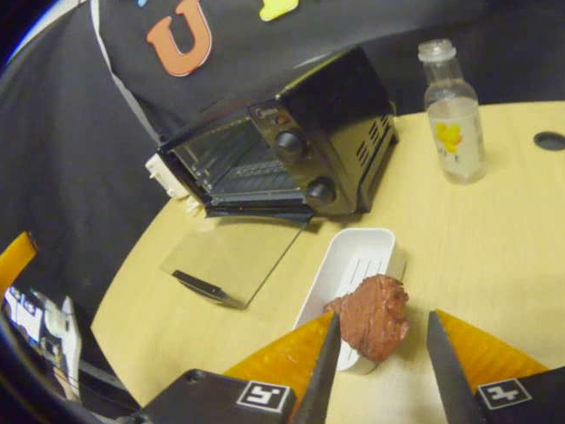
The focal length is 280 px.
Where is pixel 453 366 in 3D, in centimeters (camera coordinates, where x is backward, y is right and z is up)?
(-7.7, 5.9, -7.0)

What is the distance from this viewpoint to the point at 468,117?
0.224 meters

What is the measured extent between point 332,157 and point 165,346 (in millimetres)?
410

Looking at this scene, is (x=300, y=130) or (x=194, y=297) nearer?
(x=300, y=130)

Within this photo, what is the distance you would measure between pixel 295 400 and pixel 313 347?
0.039 meters

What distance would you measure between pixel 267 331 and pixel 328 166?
0.697ft

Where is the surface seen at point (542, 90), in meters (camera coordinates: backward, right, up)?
(-0.327, 0.503, 0.304)

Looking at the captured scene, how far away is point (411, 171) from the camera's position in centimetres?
34.7

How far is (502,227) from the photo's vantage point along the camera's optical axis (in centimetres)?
20.3

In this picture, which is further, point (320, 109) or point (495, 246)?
point (320, 109)

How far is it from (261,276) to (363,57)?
0.390 m

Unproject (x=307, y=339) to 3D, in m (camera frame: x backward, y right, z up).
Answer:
(-0.117, 0.008, -0.066)

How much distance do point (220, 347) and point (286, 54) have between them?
2.325 ft

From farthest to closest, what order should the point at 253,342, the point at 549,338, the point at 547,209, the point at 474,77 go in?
the point at 474,77 > the point at 253,342 > the point at 547,209 > the point at 549,338

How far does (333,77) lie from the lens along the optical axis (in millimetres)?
295

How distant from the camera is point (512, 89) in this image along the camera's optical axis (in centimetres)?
37.3

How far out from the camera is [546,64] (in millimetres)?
282

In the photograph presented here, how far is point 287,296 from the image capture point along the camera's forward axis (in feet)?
1.002

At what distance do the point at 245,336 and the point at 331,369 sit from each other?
0.730 ft

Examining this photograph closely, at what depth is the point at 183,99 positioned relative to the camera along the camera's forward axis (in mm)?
916

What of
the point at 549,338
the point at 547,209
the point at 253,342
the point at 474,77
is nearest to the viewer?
the point at 549,338

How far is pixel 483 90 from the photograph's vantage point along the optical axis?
417 mm

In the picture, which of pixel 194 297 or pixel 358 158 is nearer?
pixel 358 158
